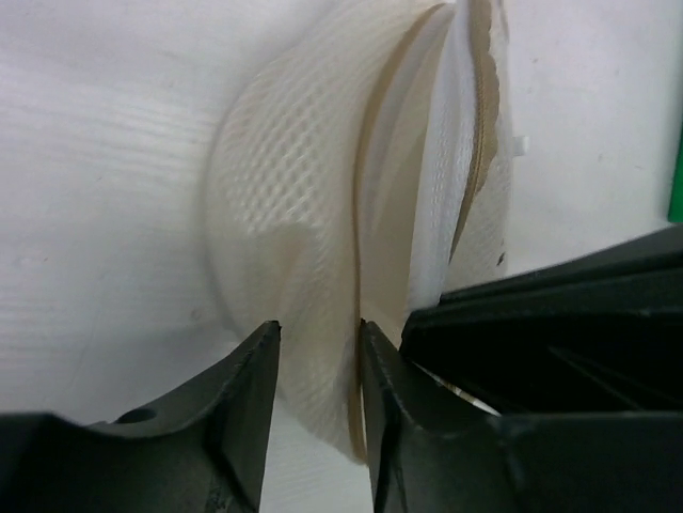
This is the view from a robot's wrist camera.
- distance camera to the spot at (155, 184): 14.8 cm
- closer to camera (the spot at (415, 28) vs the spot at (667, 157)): the spot at (415, 28)
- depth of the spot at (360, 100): 17.6 cm
